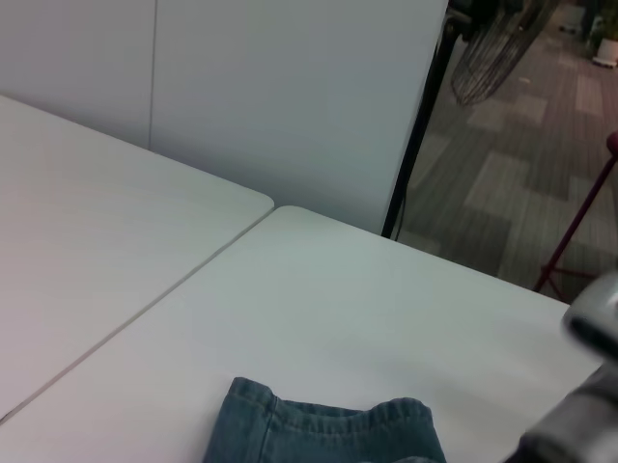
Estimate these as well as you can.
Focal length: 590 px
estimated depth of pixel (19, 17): 94.4 cm.
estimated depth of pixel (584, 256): 244.2 cm.
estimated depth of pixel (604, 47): 572.1 cm.
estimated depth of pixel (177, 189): 84.0 cm.
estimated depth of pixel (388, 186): 85.3 cm.
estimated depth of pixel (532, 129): 386.6 cm.
